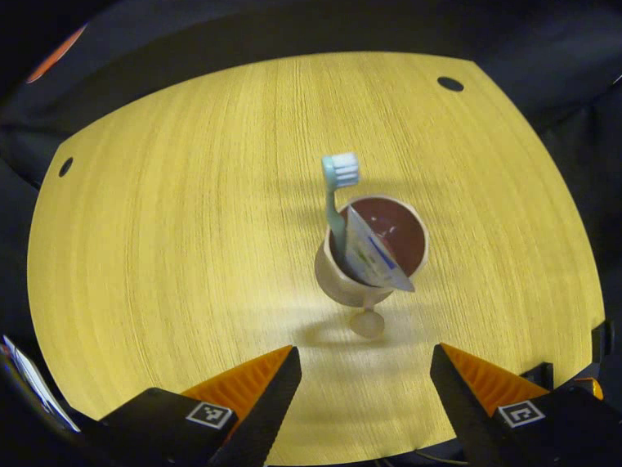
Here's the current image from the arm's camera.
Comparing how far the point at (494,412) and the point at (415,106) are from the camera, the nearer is the point at (494,412).
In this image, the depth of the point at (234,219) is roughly 29.5 cm.
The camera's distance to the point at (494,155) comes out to 30.8 cm.
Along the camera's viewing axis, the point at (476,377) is 8.1 cm out.
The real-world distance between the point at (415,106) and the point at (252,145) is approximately 25.5 cm.
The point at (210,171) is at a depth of 32.3 cm.
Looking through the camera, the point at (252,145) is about 33.3 cm away.
